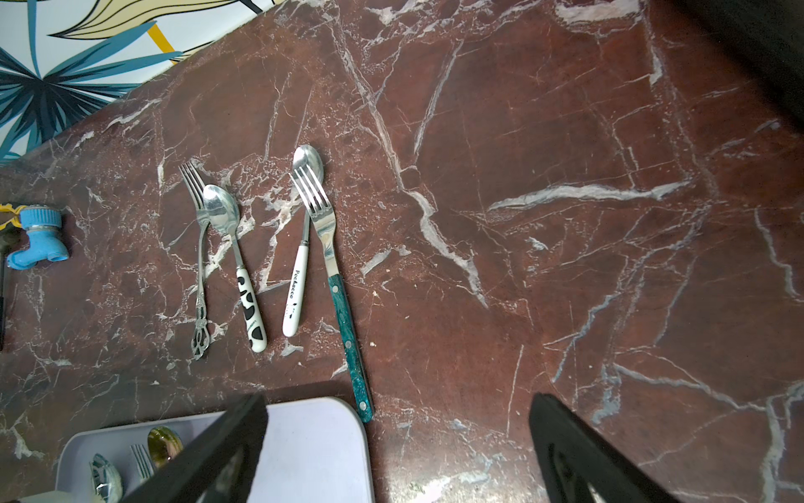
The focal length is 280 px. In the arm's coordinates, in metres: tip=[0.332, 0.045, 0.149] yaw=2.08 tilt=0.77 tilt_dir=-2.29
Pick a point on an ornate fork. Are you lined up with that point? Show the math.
Ornate fork: pixel (199, 344)
Going straight down, the gripper lands at: (451, 361)
Offset right in the picture ≈ -0.264 m
Offset up in the picture ≈ 0.004 m
Picture right, in the arm's axes = (cos(yaw), sin(yaw)) = (cos(2.08), sin(2.08)) = (-0.487, 0.873)
Picture up, in the arm's axes = (-sin(yaw), cos(yaw)) = (-0.873, -0.487)
Move = offset right · picture right + offset up · picture up = -0.264 · (-0.487, 0.873) + 0.004 · (-0.873, -0.487) = (0.125, -0.232) m
Target = tip + move = (0.332, 0.045) + (0.125, -0.232) = (0.457, -0.187) m
Distance to move = √(0.125² + (-0.232)²) = 0.264 m
Lined up (within 0.02 m)? 0.264 ≥ 0.02, so no
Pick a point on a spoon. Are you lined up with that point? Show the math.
Spoon: pixel (219, 201)
Going straight down, the gripper lands at: (451, 361)
Offset right in the picture ≈ -0.240 m
Offset up in the picture ≈ 0.143 m
Picture right, in the arm's axes = (cos(yaw), sin(yaw)) = (cos(2.08), sin(2.08)) = (-0.487, 0.873)
Picture up, in the arm's axes = (-sin(yaw), cos(yaw)) = (-0.873, -0.487)
Move = offset right · picture right + offset up · picture up = -0.240 · (-0.487, 0.873) + 0.143 · (-0.873, -0.487) = (-0.008, -0.279) m
Target = tip + move = (0.332, 0.045) + (-0.008, -0.279) = (0.324, -0.234) m
Distance to move = √((-0.008)² + (-0.279)²) = 0.279 m
Lined up (within 0.02 m)? 0.279 ≥ 0.02, so no
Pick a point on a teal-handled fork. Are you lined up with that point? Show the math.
Teal-handled fork: pixel (305, 180)
Going straight down, the gripper lands at: (451, 361)
Offset right in the picture ≈ -0.135 m
Offset up in the picture ≈ 0.154 m
Picture right, in the arm's axes = (cos(yaw), sin(yaw)) = (cos(2.08), sin(2.08)) = (-0.487, 0.873)
Picture up, in the arm's axes = (-sin(yaw), cos(yaw)) = (-0.873, -0.487)
Move = offset right · picture right + offset up · picture up = -0.135 · (-0.487, 0.873) + 0.154 · (-0.873, -0.487) = (-0.069, -0.193) m
Target = tip + move = (0.332, 0.045) + (-0.069, -0.193) = (0.263, -0.148) m
Distance to move = √((-0.069)² + (-0.193)²) = 0.205 m
Lined up (within 0.02 m)? 0.205 ≥ 0.02, so no
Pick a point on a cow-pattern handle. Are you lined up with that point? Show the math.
Cow-pattern handle: pixel (255, 329)
Going straight down, the gripper lands at: (451, 361)
Offset right in the picture ≈ -0.182 m
Offset up in the picture ≈ 0.020 m
Picture right, in the arm's axes = (cos(yaw), sin(yaw)) = (cos(2.08), sin(2.08)) = (-0.487, 0.873)
Picture up, in the arm's axes = (-sin(yaw), cos(yaw)) = (-0.873, -0.487)
Move = offset right · picture right + offset up · picture up = -0.182 · (-0.487, 0.873) + 0.020 · (-0.873, -0.487) = (0.071, -0.169) m
Target = tip + move = (0.332, 0.045) + (0.071, -0.169) = (0.403, -0.124) m
Distance to move = √(0.071² + (-0.169)²) = 0.183 m
Lined up (within 0.02 m)? 0.183 ≥ 0.02, so no
